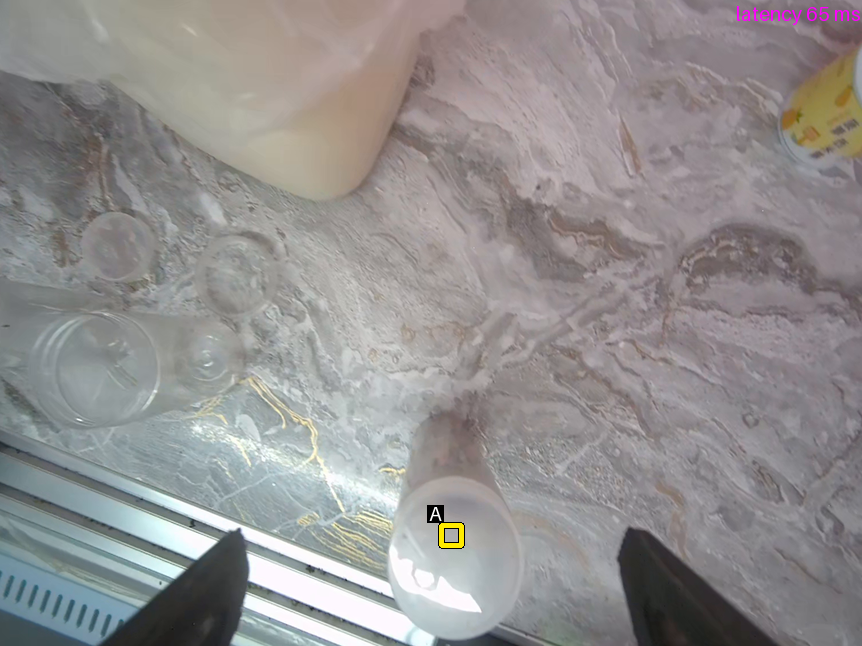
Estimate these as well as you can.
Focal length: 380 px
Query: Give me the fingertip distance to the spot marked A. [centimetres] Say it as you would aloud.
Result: Six centimetres.
